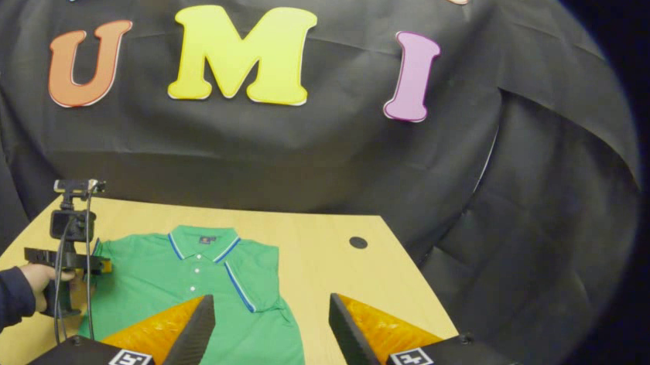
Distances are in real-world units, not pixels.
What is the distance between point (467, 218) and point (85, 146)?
1.343m

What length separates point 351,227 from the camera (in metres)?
0.755

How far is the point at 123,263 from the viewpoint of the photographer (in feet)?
1.224

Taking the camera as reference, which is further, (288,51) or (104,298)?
(288,51)

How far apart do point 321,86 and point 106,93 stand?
1.934 feet

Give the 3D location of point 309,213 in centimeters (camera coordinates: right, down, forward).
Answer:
(-4.6, 11.0, 78.4)

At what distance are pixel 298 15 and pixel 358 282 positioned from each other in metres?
0.758

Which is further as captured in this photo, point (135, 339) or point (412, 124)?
point (412, 124)

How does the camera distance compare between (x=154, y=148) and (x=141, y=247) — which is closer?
(x=141, y=247)

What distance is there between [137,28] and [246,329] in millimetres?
848

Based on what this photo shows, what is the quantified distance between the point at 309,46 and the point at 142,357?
0.681 metres

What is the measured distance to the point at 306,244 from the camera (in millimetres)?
630

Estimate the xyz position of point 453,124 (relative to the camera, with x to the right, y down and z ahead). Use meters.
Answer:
(0.438, -0.213, 0.721)

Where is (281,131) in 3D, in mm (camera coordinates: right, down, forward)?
(-109, -149, 623)

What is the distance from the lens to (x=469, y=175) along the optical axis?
2.679 ft

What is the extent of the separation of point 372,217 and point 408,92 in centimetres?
47.5

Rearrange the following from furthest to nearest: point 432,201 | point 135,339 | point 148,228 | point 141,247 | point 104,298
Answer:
point 432,201 → point 148,228 → point 141,247 → point 104,298 → point 135,339

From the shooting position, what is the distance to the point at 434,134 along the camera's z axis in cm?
72.6

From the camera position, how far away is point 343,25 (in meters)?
0.535

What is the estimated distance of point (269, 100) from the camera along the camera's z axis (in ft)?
1.907

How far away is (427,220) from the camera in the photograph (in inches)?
34.78

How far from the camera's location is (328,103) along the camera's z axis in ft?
2.032

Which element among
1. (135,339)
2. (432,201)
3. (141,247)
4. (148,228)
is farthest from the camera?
(432,201)
